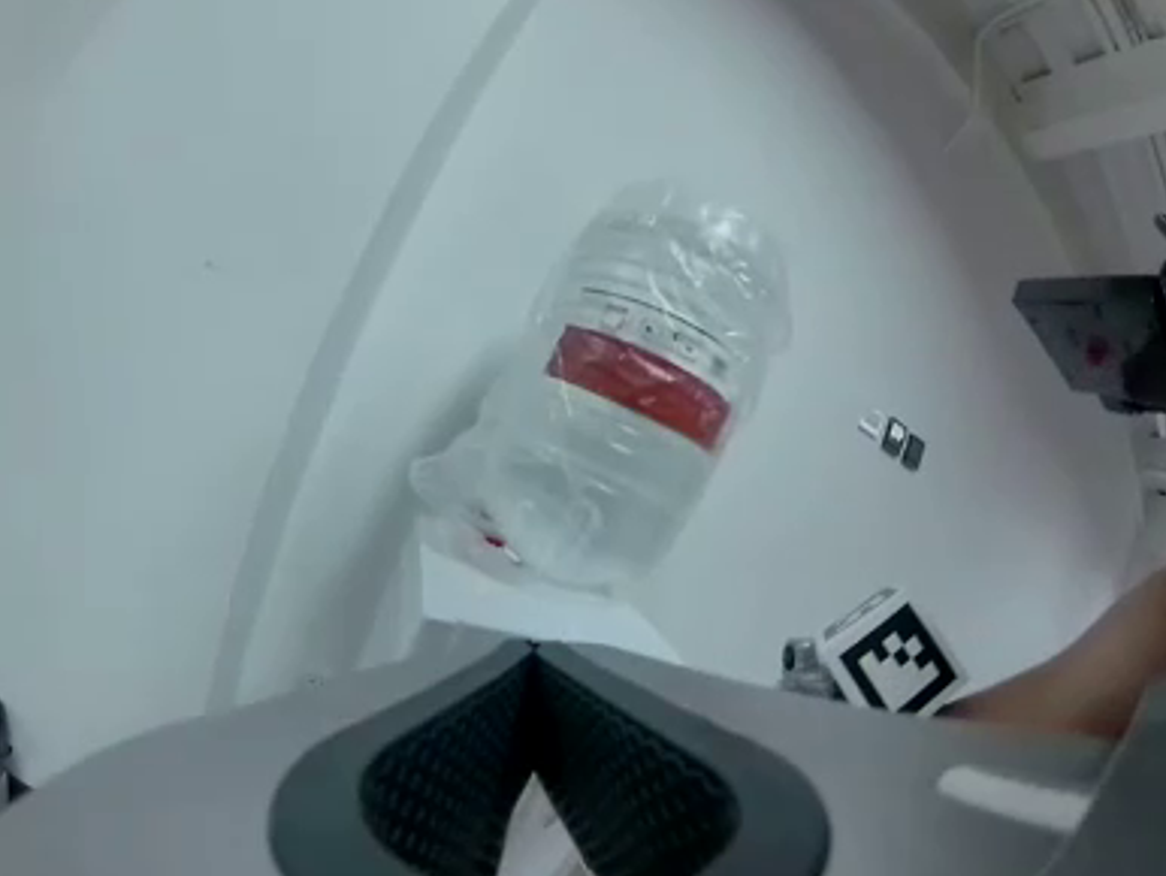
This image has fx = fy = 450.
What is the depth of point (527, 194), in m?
0.811
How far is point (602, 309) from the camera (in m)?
0.468
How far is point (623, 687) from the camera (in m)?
0.083
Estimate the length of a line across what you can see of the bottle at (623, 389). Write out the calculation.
True span ≈ 26.0 cm
Edges: (527, 324), (720, 454)
Span in pixels = √((720 − 527)² + (454 − 324)²) = 233 px
